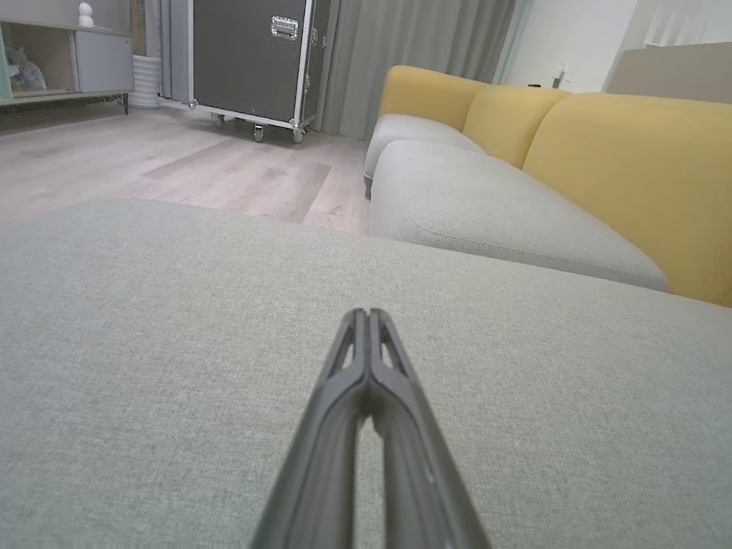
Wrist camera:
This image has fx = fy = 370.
Q1. What's the distance to the spot at 399,68 from the camera position? Measure in centimeters. Answer in JSON.
A1. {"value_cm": 261.9}

Q2. Camera distance of the spot at 445,139? Measure in centimeters. Answer in JSON.
A2. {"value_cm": 184.3}

Q3. Estimate the camera's range to the spot at 274,181. Measure in centimeters. Answer in JSON.
A3. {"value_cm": 181.5}

